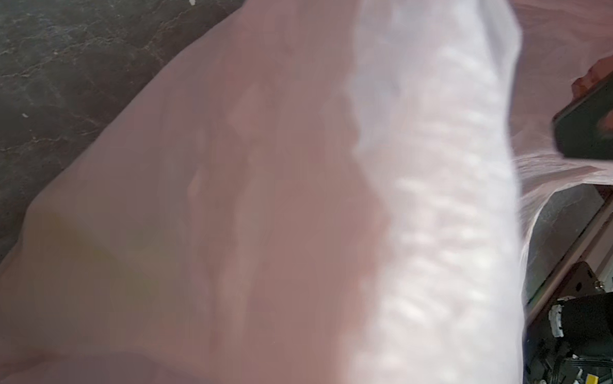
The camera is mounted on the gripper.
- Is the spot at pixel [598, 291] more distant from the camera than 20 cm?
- yep
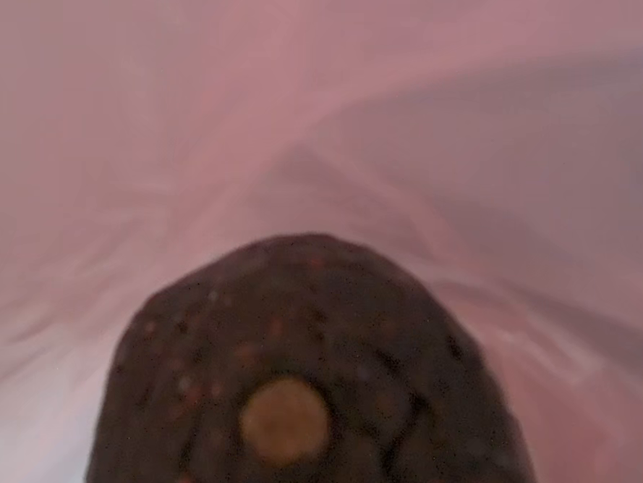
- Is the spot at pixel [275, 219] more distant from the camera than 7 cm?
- yep
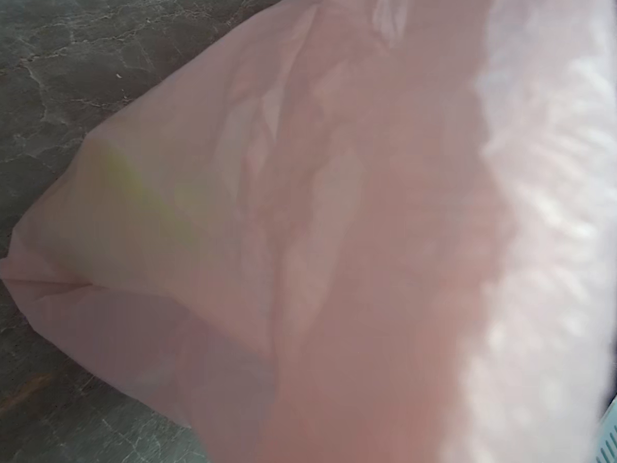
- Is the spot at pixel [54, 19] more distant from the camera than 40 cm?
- nope
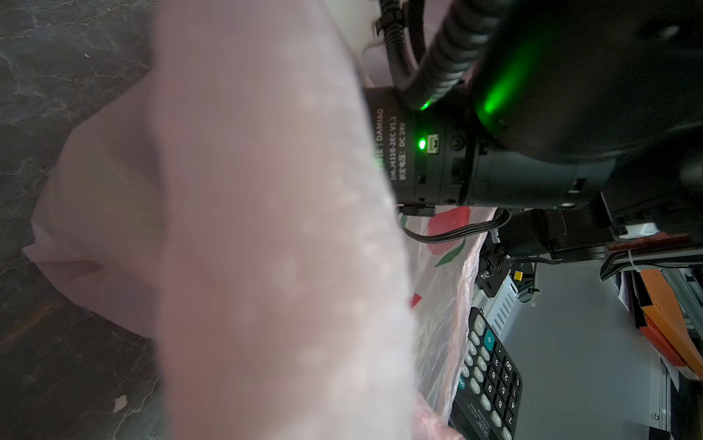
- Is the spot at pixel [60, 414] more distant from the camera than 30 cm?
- nope
